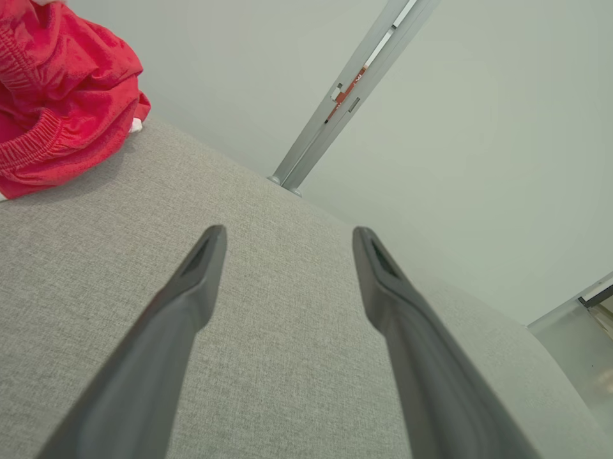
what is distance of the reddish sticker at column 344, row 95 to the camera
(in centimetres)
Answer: 67.3
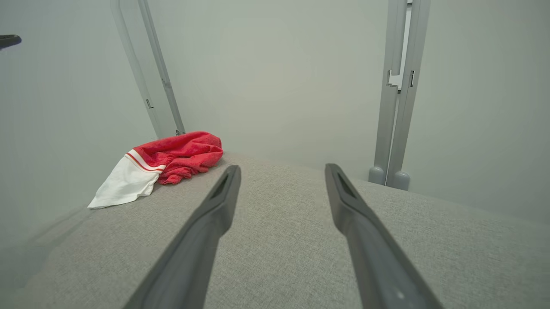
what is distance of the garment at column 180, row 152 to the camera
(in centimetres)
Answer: 43.4
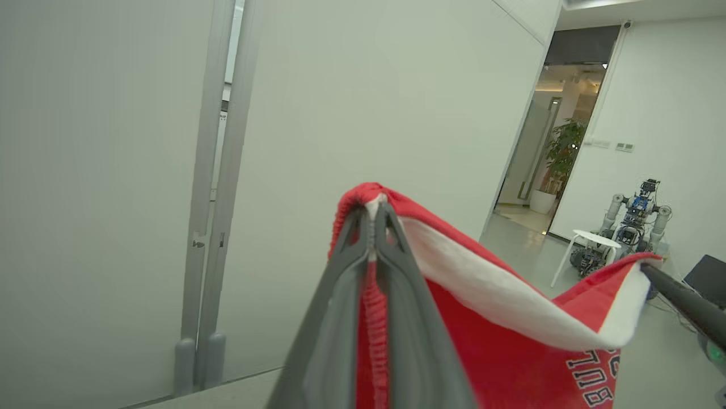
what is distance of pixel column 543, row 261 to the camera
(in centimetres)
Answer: 297.8
